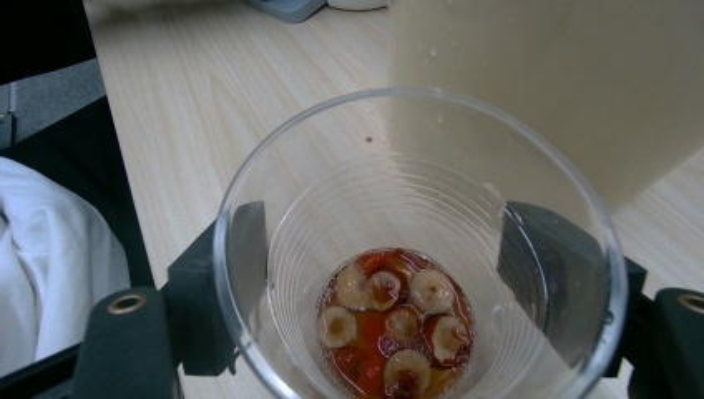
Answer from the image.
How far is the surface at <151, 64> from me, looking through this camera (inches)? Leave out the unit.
10.2

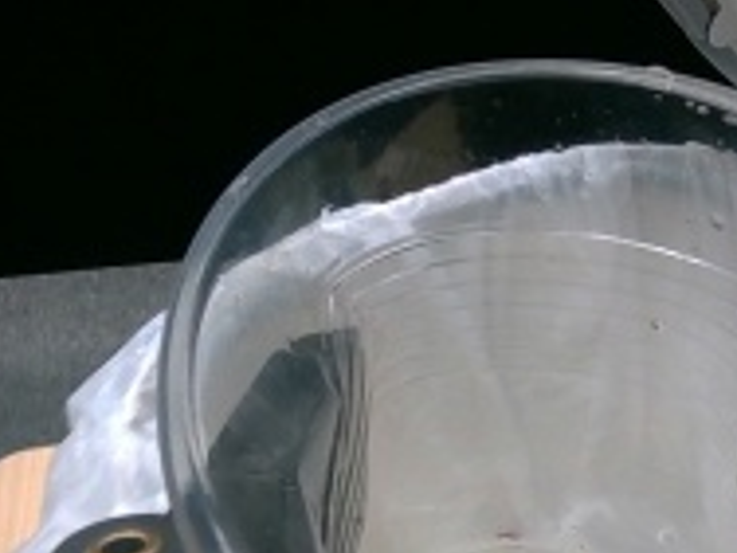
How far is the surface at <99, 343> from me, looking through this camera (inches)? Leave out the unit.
54.8

